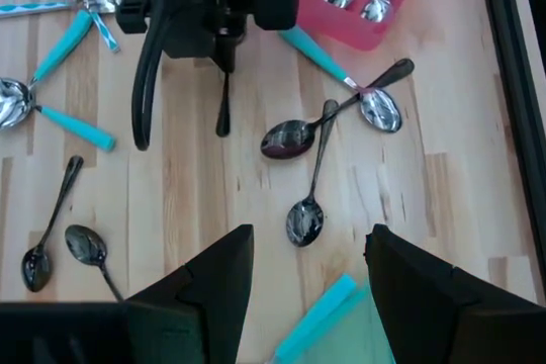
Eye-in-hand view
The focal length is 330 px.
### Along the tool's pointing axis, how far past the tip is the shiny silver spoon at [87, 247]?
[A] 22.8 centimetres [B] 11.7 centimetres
[A]

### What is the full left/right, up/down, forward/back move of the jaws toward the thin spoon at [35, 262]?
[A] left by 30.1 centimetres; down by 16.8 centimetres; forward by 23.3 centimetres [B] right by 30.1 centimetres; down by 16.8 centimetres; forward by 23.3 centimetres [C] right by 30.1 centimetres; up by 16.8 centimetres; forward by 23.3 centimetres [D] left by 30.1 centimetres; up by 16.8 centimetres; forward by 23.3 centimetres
[A]

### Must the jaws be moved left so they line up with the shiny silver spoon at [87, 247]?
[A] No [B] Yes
[B]

